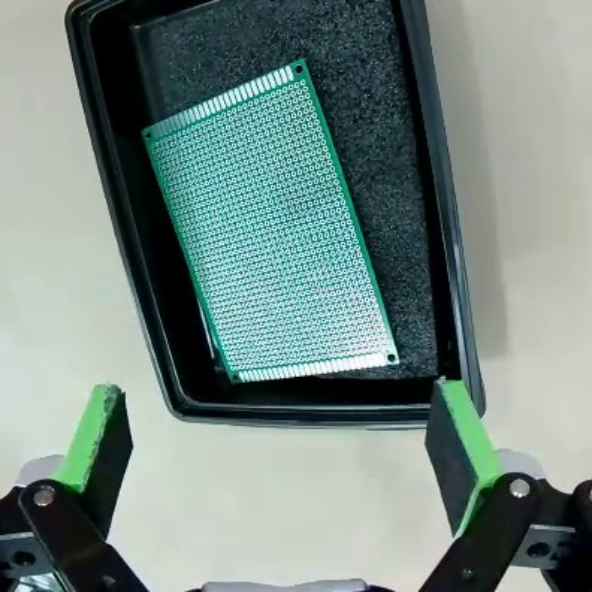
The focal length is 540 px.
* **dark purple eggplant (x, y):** Not in the image
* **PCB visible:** Yes
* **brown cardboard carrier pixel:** Not visible
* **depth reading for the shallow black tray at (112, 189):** 21.3 cm
